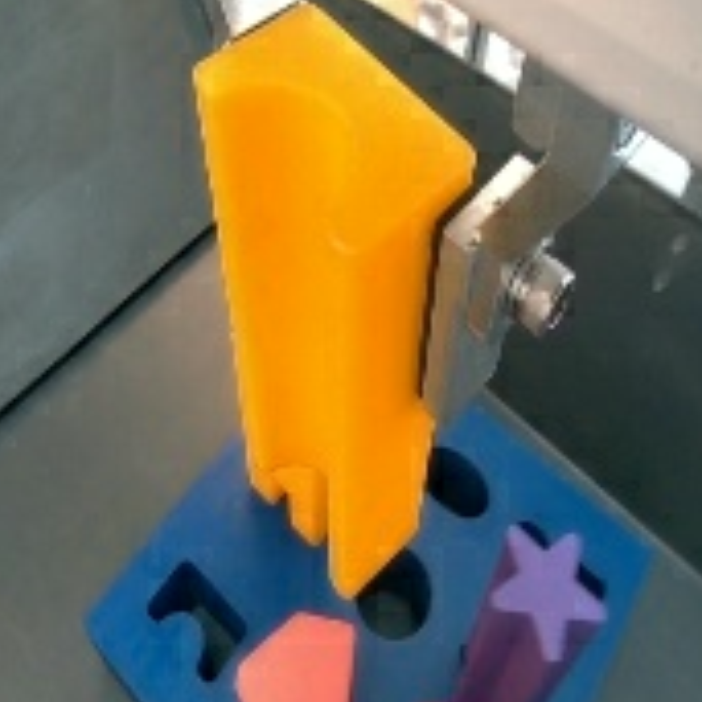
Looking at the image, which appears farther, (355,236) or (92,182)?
(92,182)

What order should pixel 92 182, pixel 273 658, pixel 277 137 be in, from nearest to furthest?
pixel 277 137, pixel 273 658, pixel 92 182

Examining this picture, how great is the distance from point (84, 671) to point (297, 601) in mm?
139

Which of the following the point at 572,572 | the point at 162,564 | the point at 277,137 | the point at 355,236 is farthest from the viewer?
the point at 162,564

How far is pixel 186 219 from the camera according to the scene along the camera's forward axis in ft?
1.749

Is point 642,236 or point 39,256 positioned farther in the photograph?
point 39,256

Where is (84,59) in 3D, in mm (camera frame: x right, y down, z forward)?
(-206, -168, 499)

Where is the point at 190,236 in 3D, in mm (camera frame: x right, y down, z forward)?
(-133, -71, 534)

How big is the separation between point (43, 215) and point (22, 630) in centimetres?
22.6

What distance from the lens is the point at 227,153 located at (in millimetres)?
134

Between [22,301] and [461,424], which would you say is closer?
[461,424]

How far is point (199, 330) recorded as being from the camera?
49.5cm

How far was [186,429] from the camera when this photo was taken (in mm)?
452

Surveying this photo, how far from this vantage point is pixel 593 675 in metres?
0.330

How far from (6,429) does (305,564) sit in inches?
9.63

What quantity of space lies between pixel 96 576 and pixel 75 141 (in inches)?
9.86

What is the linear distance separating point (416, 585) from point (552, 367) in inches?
5.92

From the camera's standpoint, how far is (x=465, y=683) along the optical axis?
288 mm

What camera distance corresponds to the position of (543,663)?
23.5 centimetres

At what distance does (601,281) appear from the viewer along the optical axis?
0.398m

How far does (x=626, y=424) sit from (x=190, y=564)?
280 millimetres

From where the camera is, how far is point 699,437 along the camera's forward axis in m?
0.386

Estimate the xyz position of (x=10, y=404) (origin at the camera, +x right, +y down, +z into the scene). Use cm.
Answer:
(-24.7, 2.9, 45.4)
